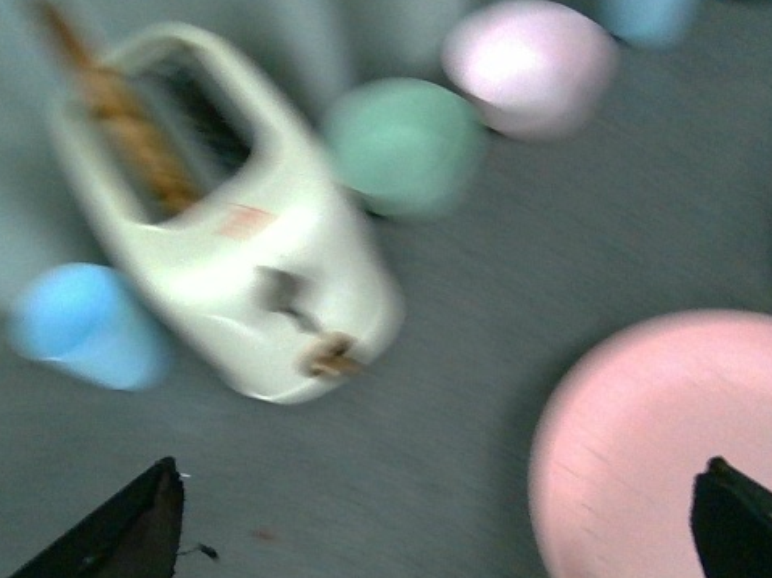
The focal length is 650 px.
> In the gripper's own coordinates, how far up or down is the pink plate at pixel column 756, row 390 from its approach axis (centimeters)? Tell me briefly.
Move the gripper 15.2 centimeters down.
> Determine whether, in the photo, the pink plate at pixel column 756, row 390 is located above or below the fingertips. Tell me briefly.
The pink plate at pixel column 756, row 390 appears above the fingertips in the photo.
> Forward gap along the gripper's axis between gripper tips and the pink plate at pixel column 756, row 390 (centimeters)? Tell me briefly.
25.2 centimeters along the approach axis.
